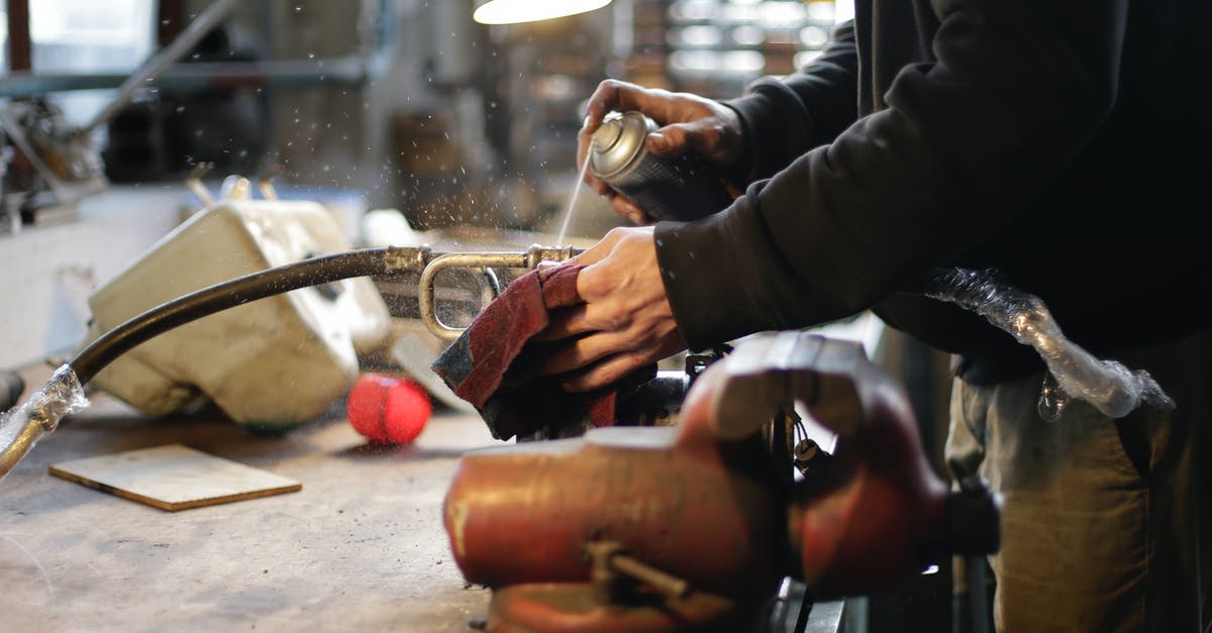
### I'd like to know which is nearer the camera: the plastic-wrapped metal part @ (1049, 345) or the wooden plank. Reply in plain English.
Of the plastic-wrapped metal part @ (1049, 345) and the wooden plank, the one in front from the camera's view is the plastic-wrapped metal part.

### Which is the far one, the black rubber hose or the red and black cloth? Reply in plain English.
Between the black rubber hose and the red and black cloth, the object deeper in the scene is the black rubber hose.

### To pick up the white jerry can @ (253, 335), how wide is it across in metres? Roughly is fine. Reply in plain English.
In reality, the white jerry can @ (253, 335) is 0.3m wide.

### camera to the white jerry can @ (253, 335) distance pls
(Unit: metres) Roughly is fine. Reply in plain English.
The white jerry can @ (253, 335) appears at a camera distance of 1.9m.

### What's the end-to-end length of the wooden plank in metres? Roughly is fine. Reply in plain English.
Taking its longest dimension, the wooden plank measures about 0.3m.

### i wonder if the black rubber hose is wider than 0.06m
No.

